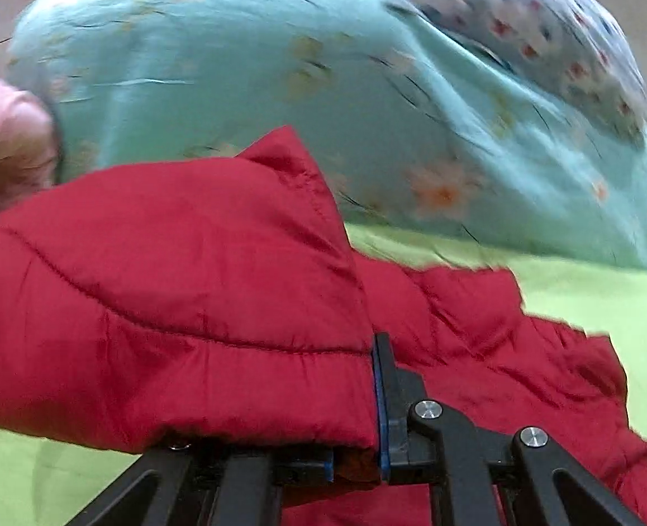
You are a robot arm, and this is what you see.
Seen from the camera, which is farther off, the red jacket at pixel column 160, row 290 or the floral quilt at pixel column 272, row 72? The floral quilt
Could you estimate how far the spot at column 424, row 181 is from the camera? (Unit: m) Roughly 0.408 meters
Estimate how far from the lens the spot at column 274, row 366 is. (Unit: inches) Roughly 3.0 inches
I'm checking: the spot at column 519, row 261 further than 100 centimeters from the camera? No
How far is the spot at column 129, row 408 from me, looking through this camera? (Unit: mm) Roughly 68 millimeters
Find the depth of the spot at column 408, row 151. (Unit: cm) Roughly 38.5 centimeters
